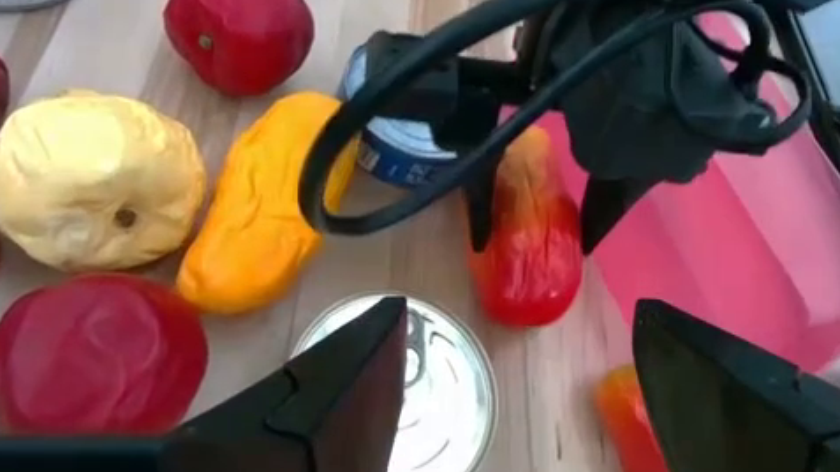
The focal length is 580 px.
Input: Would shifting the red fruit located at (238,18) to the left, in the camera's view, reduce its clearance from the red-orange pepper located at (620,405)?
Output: no
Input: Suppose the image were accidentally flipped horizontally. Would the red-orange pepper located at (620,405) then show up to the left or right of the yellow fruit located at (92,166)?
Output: left
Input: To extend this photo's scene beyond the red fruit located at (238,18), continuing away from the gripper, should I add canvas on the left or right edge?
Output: left
